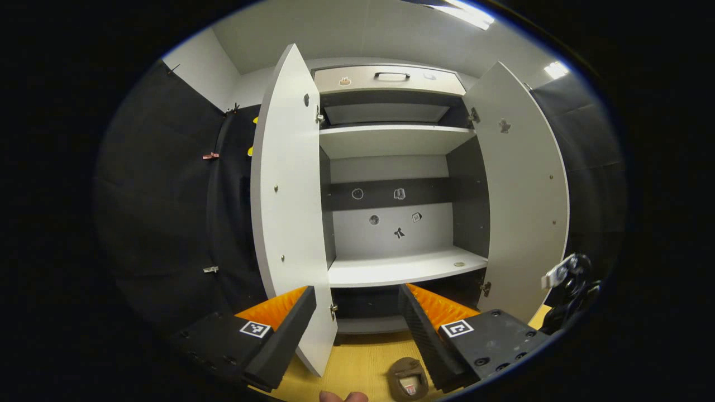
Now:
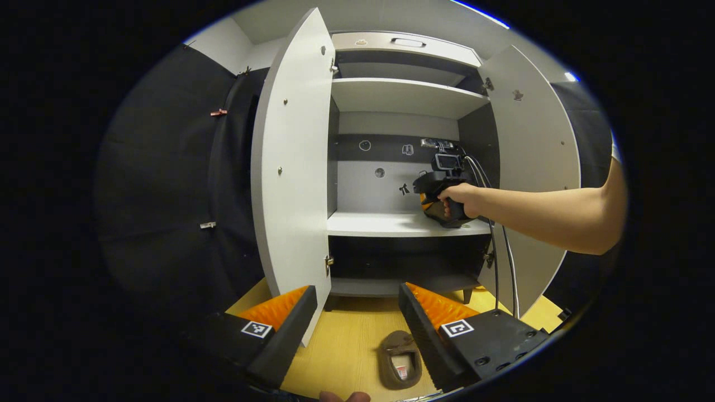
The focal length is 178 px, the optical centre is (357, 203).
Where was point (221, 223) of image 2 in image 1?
[223, 268]
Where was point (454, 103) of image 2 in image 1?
[441, 139]
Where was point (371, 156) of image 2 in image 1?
[364, 203]
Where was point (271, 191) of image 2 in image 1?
[279, 278]
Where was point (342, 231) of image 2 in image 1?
[342, 282]
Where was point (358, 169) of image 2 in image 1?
[353, 218]
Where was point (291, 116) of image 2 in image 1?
[283, 199]
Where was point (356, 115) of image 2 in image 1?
[346, 162]
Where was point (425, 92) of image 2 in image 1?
[411, 136]
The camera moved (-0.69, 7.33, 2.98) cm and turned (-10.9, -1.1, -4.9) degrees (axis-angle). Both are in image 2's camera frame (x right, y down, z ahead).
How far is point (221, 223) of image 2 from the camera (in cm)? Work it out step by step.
Match in image 1: (223, 268)
Lens distortion: too large to triangulate
Depth by eye ≈ 78.2 cm
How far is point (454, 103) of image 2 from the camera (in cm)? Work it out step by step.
Match in image 1: (441, 139)
Lens distortion: too large to triangulate
Depth by eye ≈ 44.1 cm
